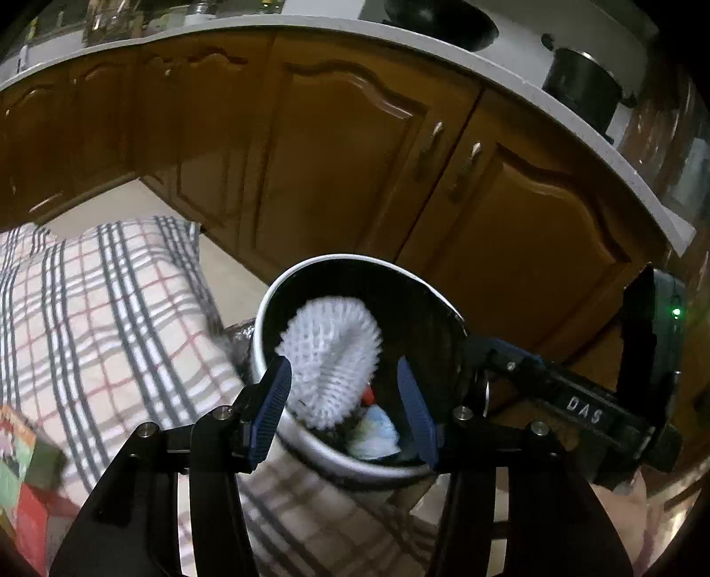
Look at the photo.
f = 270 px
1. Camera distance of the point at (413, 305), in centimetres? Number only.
28.3
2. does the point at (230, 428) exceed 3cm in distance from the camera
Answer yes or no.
Yes.
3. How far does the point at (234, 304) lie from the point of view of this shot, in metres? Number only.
0.808
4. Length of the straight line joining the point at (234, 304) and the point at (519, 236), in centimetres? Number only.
77.1
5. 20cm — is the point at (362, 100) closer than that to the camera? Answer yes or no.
No.
